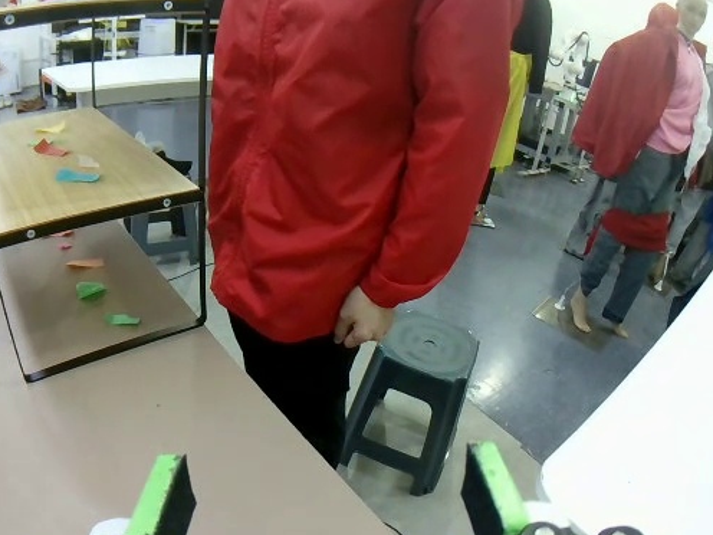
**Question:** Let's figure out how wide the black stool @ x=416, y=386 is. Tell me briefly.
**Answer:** The real-world width of the black stool @ x=416, y=386 is close to 10.9 inches.

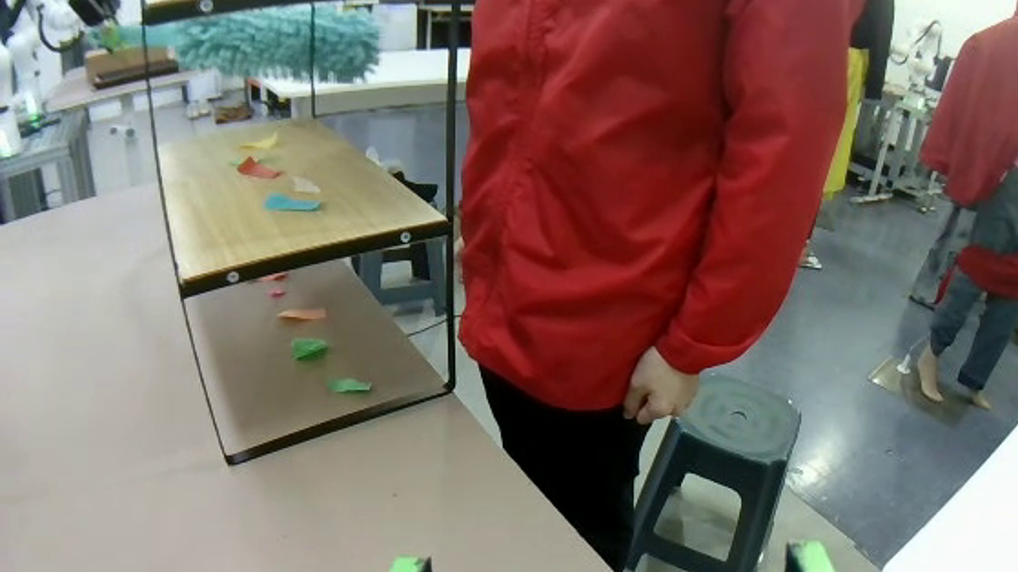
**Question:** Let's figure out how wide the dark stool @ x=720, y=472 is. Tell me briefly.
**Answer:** The real-world width of the dark stool @ x=720, y=472 is close to 10.7 inches.

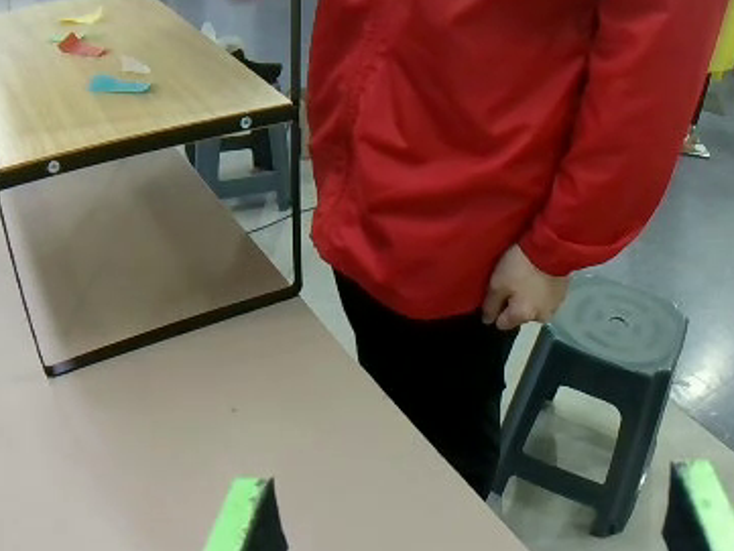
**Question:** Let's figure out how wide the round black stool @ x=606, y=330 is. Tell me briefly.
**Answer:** The real-world width of the round black stool @ x=606, y=330 is close to 10.7 inches.

